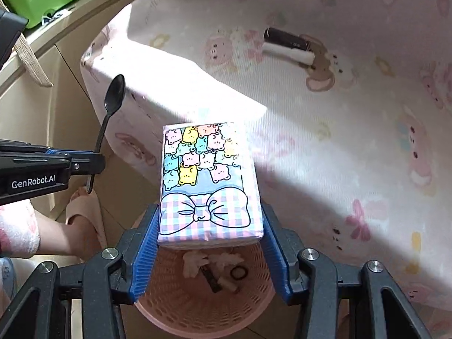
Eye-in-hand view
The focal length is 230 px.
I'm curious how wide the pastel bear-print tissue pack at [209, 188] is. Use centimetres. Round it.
Looks like 5 centimetres.
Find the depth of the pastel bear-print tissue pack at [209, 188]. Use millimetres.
Roughly 110 millimetres from the viewpoint.
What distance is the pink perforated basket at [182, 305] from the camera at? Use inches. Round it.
14 inches from the camera.
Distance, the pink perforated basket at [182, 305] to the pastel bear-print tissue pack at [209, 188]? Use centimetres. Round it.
My estimate is 38 centimetres.
